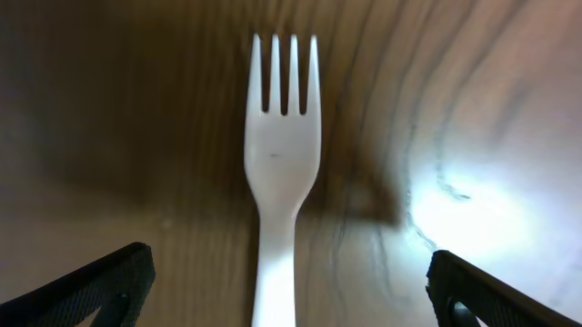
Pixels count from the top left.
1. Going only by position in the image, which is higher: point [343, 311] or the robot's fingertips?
the robot's fingertips
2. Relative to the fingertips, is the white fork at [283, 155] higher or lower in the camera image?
higher
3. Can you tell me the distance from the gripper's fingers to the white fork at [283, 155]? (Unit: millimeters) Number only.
38
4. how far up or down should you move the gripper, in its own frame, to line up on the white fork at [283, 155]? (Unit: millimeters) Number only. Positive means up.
31
